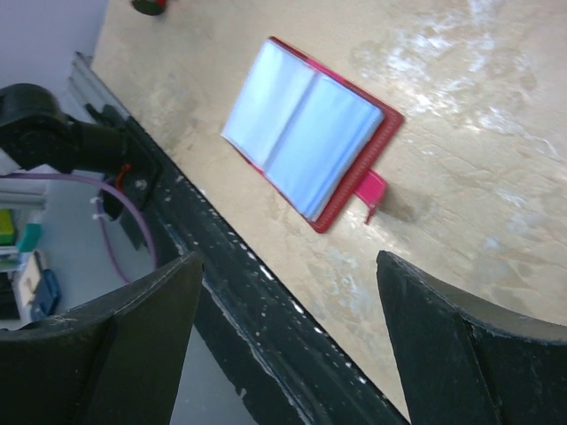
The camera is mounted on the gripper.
depth to the point at (246, 157) = 31.7 centimeters.
point-to-point distance the point at (284, 348)–the point at (337, 109) = 19.4 centimeters.
depth reading for the point at (337, 109) = 25.5 centimeters.
distance between the point at (423, 240) and the point at (161, 282) = 16.9 centimeters.
